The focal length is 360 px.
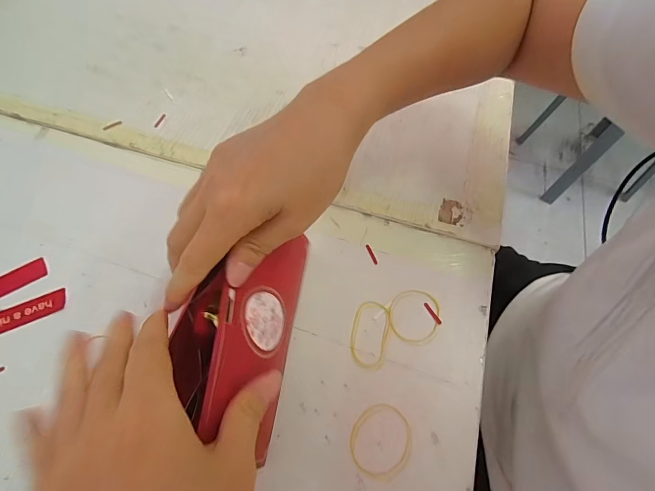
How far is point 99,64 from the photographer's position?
0.392 meters

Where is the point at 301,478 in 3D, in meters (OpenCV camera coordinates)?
(-0.017, 0.146, 0.228)

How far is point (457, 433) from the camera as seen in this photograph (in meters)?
0.242

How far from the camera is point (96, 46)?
1.338 feet

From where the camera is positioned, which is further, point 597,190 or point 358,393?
point 597,190

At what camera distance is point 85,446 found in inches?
5.23

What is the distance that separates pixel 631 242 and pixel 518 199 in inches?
45.68

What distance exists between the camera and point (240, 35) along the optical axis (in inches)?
16.69

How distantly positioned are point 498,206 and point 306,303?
0.640 feet

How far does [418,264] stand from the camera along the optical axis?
0.974 ft

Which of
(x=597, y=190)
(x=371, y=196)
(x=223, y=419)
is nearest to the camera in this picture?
(x=223, y=419)

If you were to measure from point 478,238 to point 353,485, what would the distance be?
0.208 meters

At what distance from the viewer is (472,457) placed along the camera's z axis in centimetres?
23.7

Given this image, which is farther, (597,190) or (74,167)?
(597,190)

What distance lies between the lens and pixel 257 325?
0.680 ft

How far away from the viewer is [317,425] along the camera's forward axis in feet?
0.789

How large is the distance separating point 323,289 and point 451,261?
0.108 m

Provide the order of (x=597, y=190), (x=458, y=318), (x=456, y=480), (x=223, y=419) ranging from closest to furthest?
(x=223, y=419)
(x=456, y=480)
(x=458, y=318)
(x=597, y=190)

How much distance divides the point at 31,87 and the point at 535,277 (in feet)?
1.985

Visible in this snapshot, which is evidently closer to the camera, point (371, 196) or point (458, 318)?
point (458, 318)

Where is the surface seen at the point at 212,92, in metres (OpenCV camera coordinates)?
(-0.125, -0.165, 0.380)

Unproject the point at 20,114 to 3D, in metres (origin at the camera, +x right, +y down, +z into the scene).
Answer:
(-0.315, -0.135, 0.355)

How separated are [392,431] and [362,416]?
2.2cm
